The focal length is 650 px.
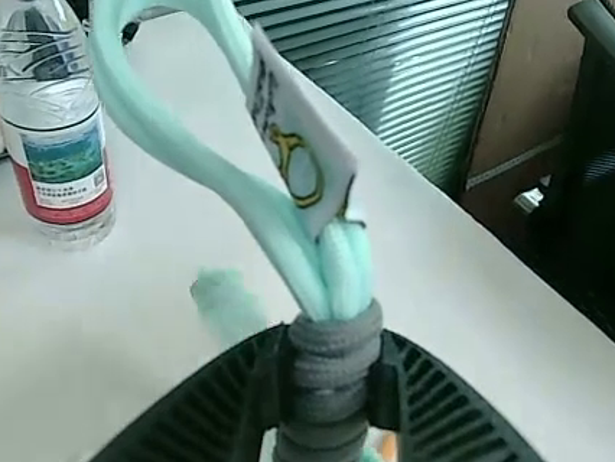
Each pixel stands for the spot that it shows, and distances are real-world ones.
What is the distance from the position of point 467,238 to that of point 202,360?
263 mm

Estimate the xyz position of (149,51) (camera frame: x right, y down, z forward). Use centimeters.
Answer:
(-16.5, -18.9, 70.1)

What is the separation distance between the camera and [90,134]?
1.437 feet

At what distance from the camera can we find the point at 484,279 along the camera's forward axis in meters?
0.552

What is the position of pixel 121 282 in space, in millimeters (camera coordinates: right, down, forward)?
(-138, 38, 495)

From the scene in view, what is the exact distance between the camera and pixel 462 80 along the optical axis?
4.092 feet

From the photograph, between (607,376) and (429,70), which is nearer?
(607,376)

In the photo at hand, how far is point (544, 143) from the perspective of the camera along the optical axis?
4.708 feet

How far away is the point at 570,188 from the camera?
2.242ft

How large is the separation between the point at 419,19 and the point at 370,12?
11.6 centimetres

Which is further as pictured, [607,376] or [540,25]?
[540,25]

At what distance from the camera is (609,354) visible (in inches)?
20.15

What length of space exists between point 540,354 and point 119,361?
31.7 centimetres

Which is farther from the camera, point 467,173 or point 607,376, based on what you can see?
point 467,173

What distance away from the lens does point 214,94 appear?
66.8 cm

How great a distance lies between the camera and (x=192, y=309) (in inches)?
19.17

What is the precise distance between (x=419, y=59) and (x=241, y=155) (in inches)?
24.98
